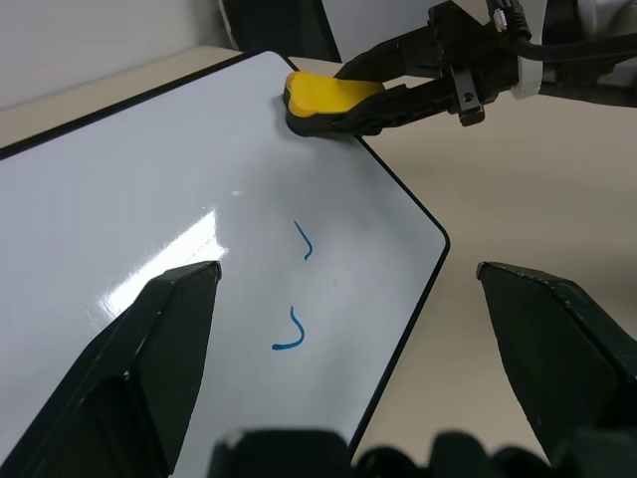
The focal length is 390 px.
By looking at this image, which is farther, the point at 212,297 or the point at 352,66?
the point at 352,66

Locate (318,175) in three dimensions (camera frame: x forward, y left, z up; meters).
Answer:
(0.252, 0.000, 0.042)

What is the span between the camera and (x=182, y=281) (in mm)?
78

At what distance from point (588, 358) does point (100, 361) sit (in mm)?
79

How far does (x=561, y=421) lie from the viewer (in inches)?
2.83

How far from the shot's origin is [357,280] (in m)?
0.24

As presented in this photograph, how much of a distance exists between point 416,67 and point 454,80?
1.78 inches

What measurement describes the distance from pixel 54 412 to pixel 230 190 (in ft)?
0.55

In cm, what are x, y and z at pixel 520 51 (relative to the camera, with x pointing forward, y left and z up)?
(17.7, -9.2, 8.6)

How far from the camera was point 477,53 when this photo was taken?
0.656 feet

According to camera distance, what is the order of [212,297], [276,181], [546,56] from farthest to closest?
1. [276,181]
2. [546,56]
3. [212,297]

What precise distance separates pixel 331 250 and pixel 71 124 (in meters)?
0.15

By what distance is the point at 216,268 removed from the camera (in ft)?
0.34

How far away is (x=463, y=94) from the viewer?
20.5 cm

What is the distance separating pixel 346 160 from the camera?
26.9 centimetres

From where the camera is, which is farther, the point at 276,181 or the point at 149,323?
the point at 276,181

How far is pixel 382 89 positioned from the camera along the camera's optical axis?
0.26 meters

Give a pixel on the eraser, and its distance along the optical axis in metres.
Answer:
(328, 95), 0.245 metres
